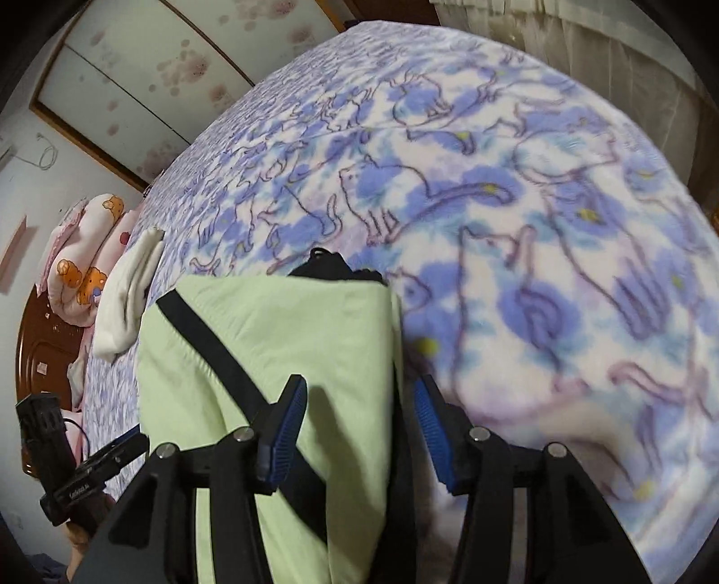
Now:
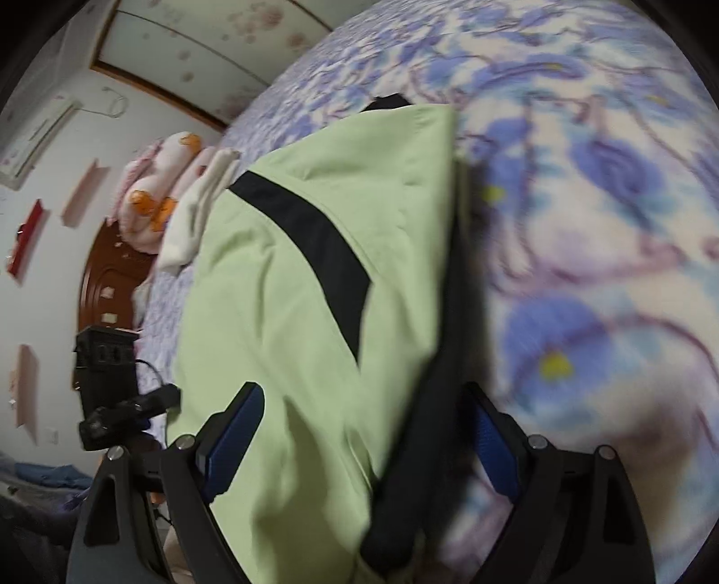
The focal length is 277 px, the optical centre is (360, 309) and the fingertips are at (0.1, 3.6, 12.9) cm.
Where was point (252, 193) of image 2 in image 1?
[186, 328]
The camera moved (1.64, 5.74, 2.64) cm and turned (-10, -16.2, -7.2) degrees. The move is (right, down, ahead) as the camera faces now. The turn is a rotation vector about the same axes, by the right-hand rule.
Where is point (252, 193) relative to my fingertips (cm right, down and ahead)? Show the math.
In image 1: (186, 328)
Lens distortion: too large to triangulate
Depth ~ 20.3 cm
Right of the camera ~ -9.0 cm
Down from the camera ~ -9.6 cm
Offset = (right, down, depth) - fingertips = (-9.0, -9.6, 20.3) - (0.1, 3.6, 12.9) = (-9.1, -13.2, 7.4) cm
Between the fingers? no
